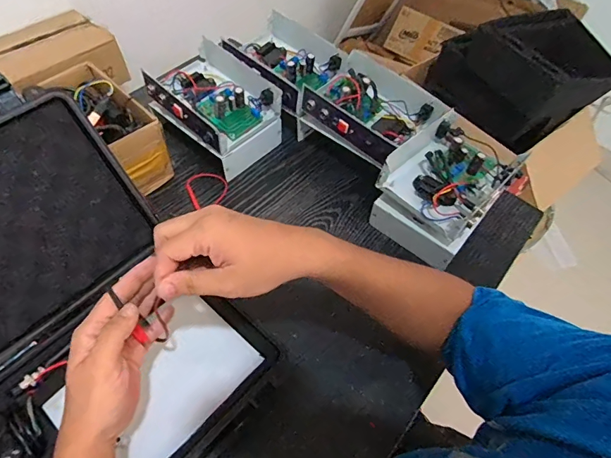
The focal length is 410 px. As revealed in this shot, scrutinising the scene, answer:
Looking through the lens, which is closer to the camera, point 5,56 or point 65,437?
point 65,437

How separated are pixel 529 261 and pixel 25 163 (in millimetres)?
1745

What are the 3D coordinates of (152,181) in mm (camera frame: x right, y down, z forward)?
(-254, -79, 681)

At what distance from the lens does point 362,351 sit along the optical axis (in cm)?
59.0

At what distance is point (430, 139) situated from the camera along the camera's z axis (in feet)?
2.448

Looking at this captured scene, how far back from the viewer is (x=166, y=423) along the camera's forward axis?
450mm

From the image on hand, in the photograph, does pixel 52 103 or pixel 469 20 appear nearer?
pixel 52 103

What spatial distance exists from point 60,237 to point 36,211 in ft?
0.128

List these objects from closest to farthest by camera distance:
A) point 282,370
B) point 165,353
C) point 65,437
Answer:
point 65,437 < point 165,353 < point 282,370

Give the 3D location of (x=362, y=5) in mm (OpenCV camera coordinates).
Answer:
(239, -937, 1750)

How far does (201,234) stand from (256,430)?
29.7 cm

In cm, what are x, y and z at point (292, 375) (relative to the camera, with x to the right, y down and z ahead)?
(-1.7, 19.8, 55.7)

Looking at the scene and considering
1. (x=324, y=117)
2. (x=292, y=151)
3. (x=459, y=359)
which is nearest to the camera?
(x=459, y=359)

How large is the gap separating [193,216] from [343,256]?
0.475 feet

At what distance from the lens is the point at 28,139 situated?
0.457 metres

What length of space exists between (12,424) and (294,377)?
0.316 meters

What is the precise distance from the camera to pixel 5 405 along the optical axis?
0.432 metres

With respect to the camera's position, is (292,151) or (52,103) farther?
(292,151)

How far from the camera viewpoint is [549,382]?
32.4cm

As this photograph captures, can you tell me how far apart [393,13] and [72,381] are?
73.07 inches

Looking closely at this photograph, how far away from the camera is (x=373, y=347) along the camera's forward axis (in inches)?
23.36

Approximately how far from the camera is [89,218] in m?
0.501

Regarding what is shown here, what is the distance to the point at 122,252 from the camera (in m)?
0.519
